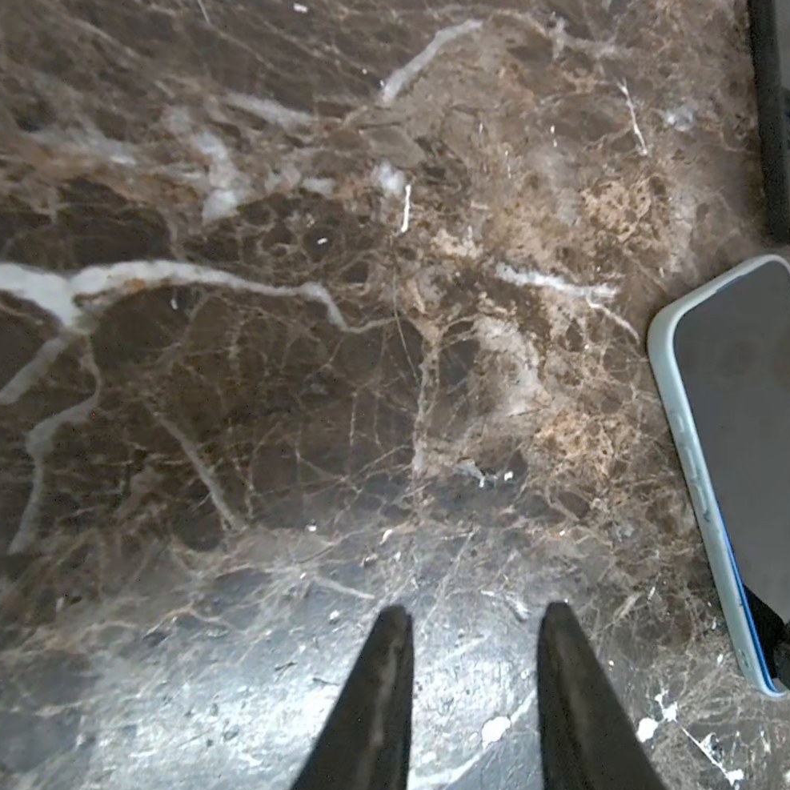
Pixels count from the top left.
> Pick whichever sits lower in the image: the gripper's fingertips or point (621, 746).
point (621, 746)
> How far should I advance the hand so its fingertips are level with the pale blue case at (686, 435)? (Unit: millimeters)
89
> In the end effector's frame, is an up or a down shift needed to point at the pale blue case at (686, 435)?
down
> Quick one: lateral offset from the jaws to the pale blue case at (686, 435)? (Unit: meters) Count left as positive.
-0.076
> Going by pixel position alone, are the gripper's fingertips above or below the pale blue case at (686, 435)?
below
